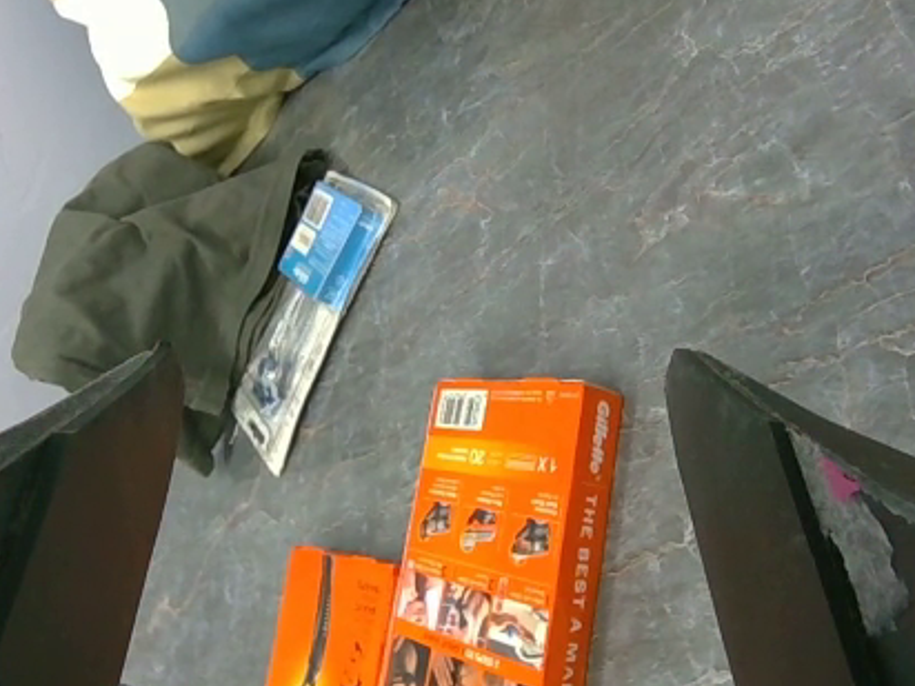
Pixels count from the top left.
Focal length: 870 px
From the wrist camera, does the box at x=494, y=604 show up left or right of the gripper? Use a full sentence.

In the photo, the box at x=494, y=604 is found to the right of the gripper.

What's the approach-axis offset to the box at x=494, y=604 from the fingertips? Use a full sentence.

Looking down the gripper's axis, the fingertips are behind the box at x=494, y=604 by 1.4 inches.

